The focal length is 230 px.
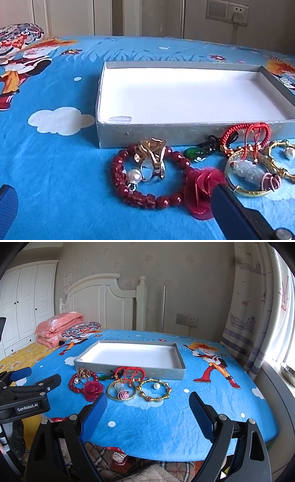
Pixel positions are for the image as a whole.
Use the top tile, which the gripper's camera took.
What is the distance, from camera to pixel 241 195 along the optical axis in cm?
20.4

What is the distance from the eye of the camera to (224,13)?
2.772 ft

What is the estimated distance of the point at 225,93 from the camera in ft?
1.18

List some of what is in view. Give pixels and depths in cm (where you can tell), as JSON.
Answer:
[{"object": "pearl", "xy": [290, 152], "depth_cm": 24.3}, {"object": "red cord bracelet", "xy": [248, 136]}, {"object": "blue cloth", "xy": [47, 176], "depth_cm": 20.9}, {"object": "green pendant", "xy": [195, 155], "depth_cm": 23.9}, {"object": "red bead bracelet", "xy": [149, 200]}]

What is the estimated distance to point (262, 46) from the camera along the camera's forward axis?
2.879 ft

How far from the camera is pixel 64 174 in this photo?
213 millimetres

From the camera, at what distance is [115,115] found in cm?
29.3

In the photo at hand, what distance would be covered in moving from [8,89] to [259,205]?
1.328ft

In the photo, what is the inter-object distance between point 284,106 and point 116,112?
0.883 ft

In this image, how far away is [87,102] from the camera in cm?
32.3

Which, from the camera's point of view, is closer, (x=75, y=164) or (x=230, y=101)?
(x=75, y=164)

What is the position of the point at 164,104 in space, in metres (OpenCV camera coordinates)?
(0.024, -0.021, 0.322)

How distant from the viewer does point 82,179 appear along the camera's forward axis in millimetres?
211

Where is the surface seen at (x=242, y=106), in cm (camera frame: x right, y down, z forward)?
(14.5, -2.1, 33.3)

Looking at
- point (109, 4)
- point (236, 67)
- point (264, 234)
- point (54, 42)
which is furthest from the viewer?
point (109, 4)

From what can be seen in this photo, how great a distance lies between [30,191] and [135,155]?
0.11 meters

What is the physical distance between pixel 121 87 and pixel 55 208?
0.22 meters

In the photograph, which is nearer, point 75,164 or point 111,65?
point 75,164
